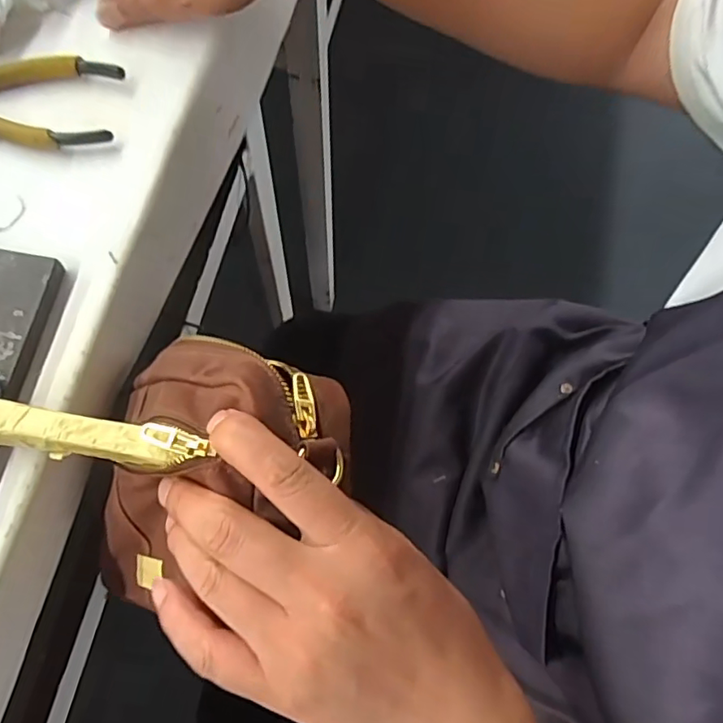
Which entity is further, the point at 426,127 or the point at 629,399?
the point at 426,127

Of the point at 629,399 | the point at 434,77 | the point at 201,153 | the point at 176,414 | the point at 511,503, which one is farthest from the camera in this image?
the point at 434,77

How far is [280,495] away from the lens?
20.4 centimetres

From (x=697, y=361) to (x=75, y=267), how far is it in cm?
31.5

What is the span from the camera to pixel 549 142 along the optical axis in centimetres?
58.4

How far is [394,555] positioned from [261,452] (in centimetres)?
6.3

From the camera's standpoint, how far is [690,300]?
321 millimetres

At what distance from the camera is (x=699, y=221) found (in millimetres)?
609

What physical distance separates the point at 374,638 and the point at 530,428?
27.5 cm

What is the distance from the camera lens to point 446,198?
662mm

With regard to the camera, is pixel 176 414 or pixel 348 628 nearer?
pixel 348 628

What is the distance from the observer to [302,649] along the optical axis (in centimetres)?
19.1

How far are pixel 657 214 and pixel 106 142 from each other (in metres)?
0.544

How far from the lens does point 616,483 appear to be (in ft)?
0.965

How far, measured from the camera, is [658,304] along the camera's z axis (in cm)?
67.8

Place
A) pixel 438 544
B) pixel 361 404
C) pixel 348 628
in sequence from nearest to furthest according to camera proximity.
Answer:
pixel 348 628, pixel 438 544, pixel 361 404

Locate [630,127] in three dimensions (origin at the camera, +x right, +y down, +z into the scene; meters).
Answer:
(0.252, -0.218, 0.552)

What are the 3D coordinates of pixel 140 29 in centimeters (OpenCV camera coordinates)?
(-13.6, -20.3, 35.3)

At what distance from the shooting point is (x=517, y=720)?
0.217 meters

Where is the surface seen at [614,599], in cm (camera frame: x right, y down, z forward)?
(12.8, 12.1, 28.4)

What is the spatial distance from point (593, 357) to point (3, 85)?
0.457 metres

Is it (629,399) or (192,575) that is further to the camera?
(629,399)

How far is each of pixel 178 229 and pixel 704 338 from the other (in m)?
0.288
